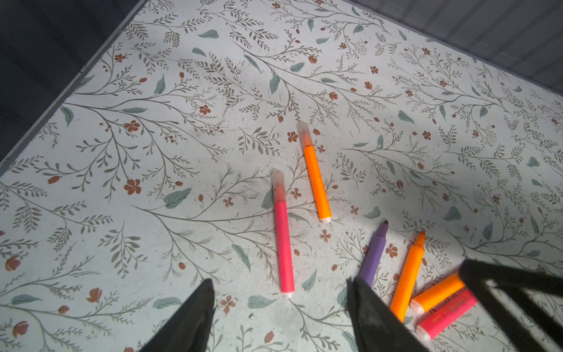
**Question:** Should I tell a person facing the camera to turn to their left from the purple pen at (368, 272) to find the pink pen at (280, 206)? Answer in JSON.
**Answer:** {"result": "no"}

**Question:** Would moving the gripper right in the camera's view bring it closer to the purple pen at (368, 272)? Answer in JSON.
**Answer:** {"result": "yes"}

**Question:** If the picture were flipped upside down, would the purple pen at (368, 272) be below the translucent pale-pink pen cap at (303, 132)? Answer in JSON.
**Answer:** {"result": "no"}

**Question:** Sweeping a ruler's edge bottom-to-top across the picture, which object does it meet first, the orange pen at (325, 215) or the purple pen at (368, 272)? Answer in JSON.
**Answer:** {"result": "the purple pen"}

